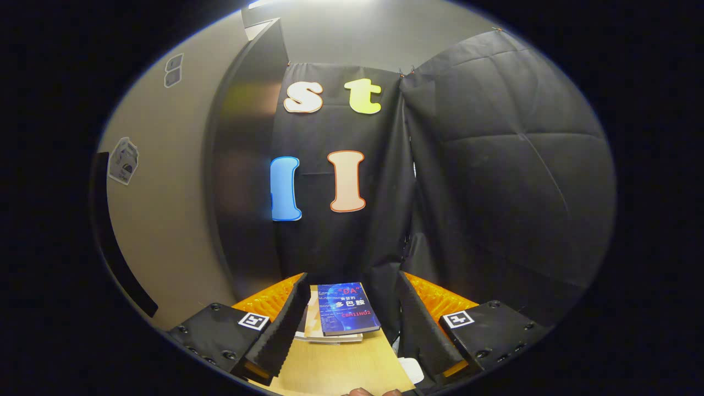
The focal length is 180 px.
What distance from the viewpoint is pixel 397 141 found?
32.89 inches

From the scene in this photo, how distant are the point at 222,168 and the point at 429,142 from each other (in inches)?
29.77

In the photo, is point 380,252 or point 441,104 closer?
point 441,104

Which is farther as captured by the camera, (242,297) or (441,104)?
(441,104)

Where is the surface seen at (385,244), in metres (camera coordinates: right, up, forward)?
(0.169, -0.245, 0.866)

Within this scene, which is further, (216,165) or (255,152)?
(255,152)

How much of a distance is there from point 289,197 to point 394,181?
50.7cm

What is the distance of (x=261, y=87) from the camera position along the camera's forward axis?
11.82 inches

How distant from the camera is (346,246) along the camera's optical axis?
83.5cm

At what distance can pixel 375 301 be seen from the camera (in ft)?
2.907

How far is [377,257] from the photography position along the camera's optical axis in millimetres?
872

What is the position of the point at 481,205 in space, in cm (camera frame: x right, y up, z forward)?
(41.2, -1.4, 45.7)

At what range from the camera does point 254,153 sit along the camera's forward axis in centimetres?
36.4

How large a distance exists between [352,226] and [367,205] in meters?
0.137

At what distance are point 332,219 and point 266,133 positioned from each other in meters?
0.510

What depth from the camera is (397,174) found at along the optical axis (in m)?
0.854

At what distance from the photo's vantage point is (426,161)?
730mm

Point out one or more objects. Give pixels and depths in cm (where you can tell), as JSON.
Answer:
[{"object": "wooden tabletop", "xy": [341, 368]}, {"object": "blue book", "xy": [347, 308], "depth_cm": 47.9}]
